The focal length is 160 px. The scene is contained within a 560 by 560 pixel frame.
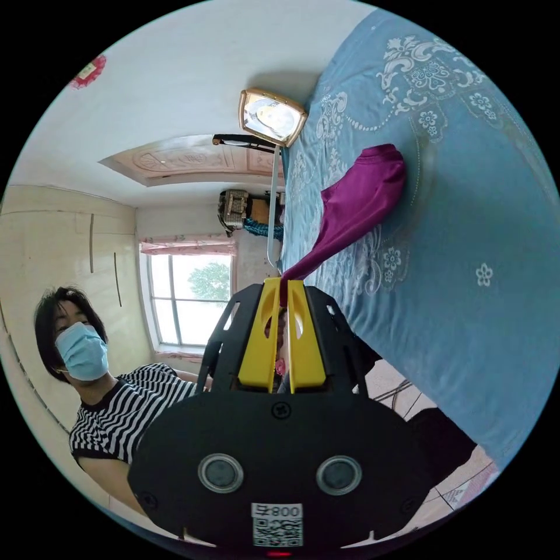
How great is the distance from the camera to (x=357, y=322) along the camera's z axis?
0.341 metres

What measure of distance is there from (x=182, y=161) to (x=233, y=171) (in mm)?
715

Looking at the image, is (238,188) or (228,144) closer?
(228,144)

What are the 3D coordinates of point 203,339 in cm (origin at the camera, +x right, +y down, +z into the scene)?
(-214.2, 146.5, 401.3)

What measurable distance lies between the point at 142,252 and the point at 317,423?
14.390 feet

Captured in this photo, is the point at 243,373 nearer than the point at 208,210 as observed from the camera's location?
Yes

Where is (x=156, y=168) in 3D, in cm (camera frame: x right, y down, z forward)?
(-164.7, -151.5, 141.3)

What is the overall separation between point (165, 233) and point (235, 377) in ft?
13.215

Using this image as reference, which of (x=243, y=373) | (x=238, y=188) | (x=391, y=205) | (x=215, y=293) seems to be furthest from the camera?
(x=215, y=293)

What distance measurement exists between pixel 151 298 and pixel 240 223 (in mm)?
3262

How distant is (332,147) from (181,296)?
169.48 inches

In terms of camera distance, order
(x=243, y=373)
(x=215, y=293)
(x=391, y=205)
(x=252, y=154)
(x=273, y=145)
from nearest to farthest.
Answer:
(x=243, y=373), (x=391, y=205), (x=273, y=145), (x=252, y=154), (x=215, y=293)

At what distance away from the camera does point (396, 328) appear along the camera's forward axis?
0.766 feet

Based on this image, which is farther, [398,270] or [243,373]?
[398,270]

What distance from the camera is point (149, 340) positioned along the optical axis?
135.64 inches

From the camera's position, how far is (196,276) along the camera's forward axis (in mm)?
3574

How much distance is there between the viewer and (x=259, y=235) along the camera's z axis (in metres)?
3.274

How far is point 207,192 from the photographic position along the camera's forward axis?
2386 mm

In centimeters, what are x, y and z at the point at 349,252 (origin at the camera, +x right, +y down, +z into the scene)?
(16.8, -8.2, 38.7)

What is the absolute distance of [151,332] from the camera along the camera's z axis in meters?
3.445

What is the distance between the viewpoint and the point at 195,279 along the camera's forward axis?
3.591 metres

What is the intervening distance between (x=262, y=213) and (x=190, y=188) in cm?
126.7

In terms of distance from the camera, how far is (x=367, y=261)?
1.054ft
